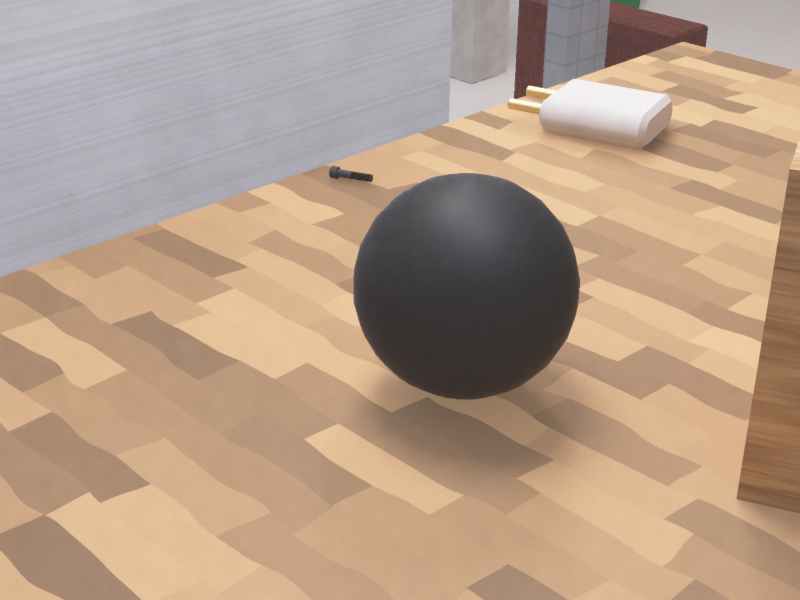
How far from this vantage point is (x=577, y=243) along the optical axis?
1.453 feet

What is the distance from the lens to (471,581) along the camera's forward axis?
288 millimetres

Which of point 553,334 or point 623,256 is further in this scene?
point 623,256

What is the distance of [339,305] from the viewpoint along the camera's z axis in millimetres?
402

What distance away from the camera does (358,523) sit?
0.306 meters

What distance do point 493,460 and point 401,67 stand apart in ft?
1.538

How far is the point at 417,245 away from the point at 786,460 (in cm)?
10.2

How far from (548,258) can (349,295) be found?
98 mm

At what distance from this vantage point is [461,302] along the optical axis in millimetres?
318

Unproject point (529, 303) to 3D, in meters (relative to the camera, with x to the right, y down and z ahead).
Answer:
(0.032, 0.001, 0.322)

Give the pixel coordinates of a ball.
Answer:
(466, 286)

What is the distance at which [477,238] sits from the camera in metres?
0.320

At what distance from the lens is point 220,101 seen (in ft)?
2.214

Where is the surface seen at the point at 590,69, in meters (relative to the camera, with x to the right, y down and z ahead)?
(0.302, -0.365, 2.063)

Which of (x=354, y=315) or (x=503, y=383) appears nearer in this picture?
(x=503, y=383)

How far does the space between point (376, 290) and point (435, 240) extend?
0.068ft

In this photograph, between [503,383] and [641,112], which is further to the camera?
[641,112]

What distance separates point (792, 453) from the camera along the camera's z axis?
0.999ft
